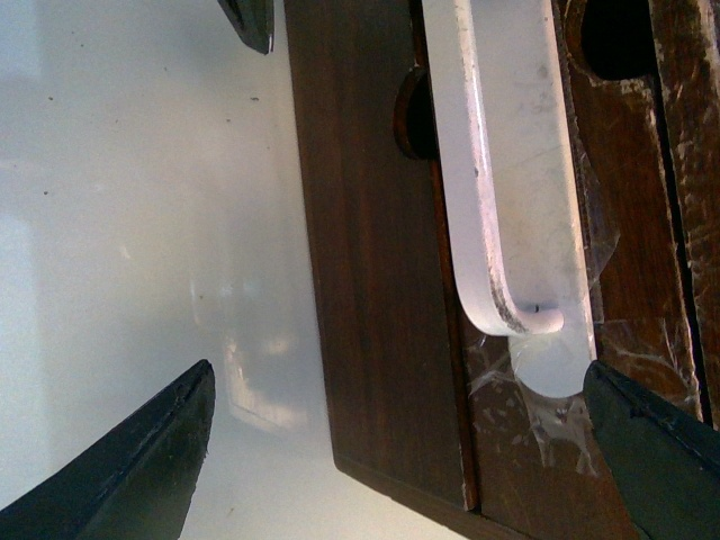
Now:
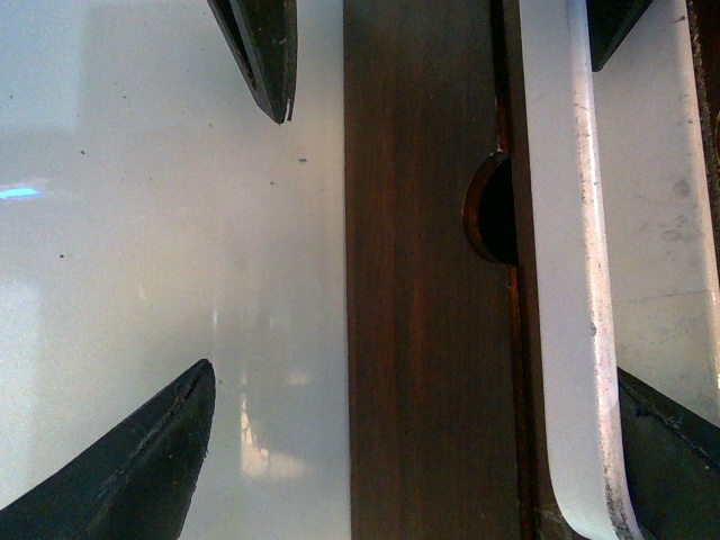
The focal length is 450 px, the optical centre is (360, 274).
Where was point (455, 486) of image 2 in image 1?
[404, 348]
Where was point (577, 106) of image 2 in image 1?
[457, 7]
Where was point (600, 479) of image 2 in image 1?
[486, 277]
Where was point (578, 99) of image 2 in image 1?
[458, 3]
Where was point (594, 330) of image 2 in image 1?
[477, 173]
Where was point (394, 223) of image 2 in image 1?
[341, 145]
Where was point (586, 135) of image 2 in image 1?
[465, 29]
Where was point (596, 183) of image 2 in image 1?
[474, 66]
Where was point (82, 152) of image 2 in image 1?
[50, 98]
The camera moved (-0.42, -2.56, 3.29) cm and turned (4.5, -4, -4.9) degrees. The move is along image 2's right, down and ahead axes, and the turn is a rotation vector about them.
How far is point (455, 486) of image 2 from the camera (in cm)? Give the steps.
In image 1: (404, 348)
Lens distortion: small
Without the rotation = (404, 348) rotated by (-4.5, 4, 4.9) degrees = (429, 391)
Disparity in y = 391 - 486 = -95 px
Pixels from centre = 391 - 274 = 117 px
Depth = (focal length * move down - pixels from centre * move ahead) / disparity = (450 * (-2.56) - 117 * 3.29) / (-95) = (-1152 - 384.93) / (-95) = -1536.93 / (-95) = 16.2 cm
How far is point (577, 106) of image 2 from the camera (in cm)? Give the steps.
In image 1: (457, 7)
Lens distortion: small
Without the rotation = (457, 7) rotated by (-4.5, 4, 4.9) degrees = (506, 58)
Disparity in x = 506 - 577 = -71 px
Pixels from centre = 506 - 360 = 146 px
Depth = (focal length * move right - pixels from centre * move ahead) / disparity = (450 * (-0.42) - 146 * 3.29) / (-71) = (-189 - 480.34) / (-71) = -669.34 / (-71) = 9.4 cm
